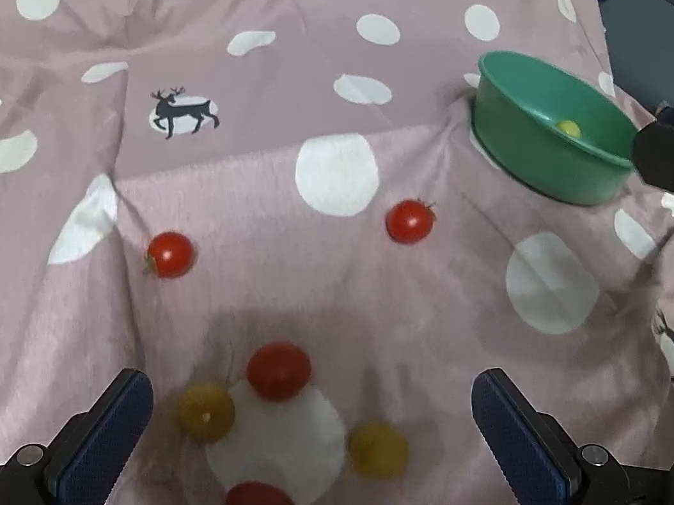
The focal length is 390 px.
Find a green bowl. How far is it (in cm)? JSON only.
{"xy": [548, 129], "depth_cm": 26.4}
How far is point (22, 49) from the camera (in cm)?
36.9
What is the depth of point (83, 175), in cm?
27.6
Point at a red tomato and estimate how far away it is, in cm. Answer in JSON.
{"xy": [277, 370], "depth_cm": 17.6}
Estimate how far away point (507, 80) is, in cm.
38.6
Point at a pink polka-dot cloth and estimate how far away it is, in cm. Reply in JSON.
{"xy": [254, 180], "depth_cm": 26.7}
